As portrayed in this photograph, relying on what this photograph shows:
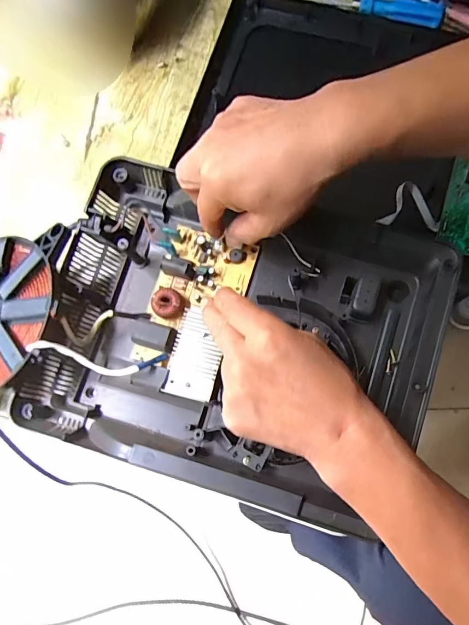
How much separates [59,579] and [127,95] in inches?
35.00

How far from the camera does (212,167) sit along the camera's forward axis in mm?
304

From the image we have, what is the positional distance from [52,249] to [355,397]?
30.3 cm

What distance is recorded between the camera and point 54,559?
78.8 centimetres

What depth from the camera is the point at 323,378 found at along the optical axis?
0.771ft

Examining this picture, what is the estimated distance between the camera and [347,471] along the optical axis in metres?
0.228

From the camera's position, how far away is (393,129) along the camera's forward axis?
0.267m

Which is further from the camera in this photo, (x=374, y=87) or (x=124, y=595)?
(x=124, y=595)

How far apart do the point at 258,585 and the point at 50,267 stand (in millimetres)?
713

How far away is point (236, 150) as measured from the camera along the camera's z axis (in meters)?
0.299

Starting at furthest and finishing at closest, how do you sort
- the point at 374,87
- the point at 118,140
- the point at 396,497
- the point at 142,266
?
1. the point at 118,140
2. the point at 142,266
3. the point at 374,87
4. the point at 396,497

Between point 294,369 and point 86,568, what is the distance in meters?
0.816

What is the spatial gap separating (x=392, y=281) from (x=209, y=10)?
0.404 meters

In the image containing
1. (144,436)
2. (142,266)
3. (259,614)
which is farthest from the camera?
(259,614)

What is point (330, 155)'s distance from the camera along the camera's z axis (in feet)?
0.904

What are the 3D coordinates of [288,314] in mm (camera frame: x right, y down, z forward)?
(57, 7, 372)

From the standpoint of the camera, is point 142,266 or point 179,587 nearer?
point 142,266

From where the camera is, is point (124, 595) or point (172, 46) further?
point (124, 595)

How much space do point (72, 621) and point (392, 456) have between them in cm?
85.1

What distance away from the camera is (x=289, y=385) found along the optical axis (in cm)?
23.4

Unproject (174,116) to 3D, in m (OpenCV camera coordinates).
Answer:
(-0.061, -0.213, 0.494)

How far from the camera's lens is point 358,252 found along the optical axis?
1.210ft

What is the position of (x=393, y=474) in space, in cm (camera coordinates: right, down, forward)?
(10.1, 10.3, 21.2)
